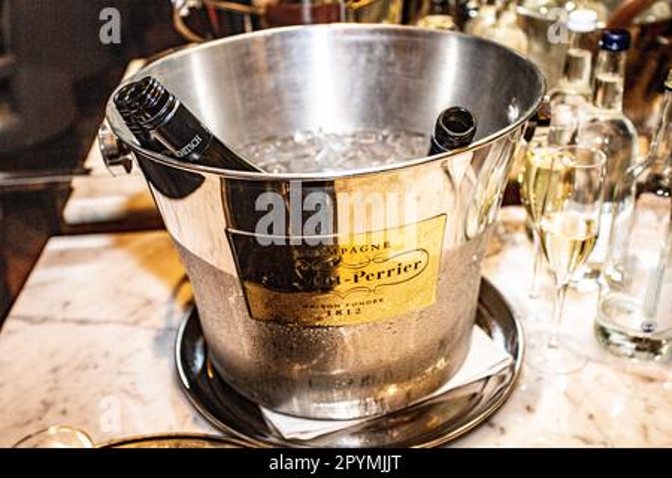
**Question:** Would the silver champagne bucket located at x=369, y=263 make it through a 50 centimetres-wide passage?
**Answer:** Yep

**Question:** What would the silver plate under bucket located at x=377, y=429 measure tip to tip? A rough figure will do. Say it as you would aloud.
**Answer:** Twenty-six centimetres

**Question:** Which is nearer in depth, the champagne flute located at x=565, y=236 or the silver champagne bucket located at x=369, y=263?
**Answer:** The silver champagne bucket

